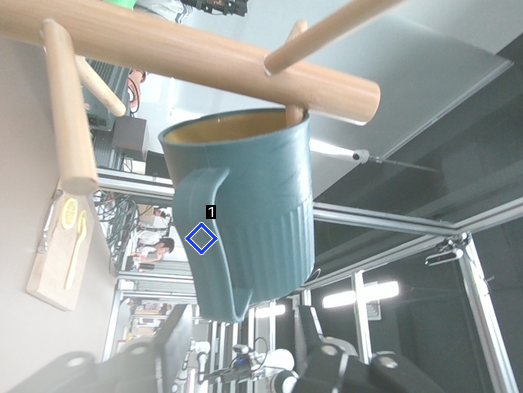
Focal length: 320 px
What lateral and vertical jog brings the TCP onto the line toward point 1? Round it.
1 cm left and 5 cm up
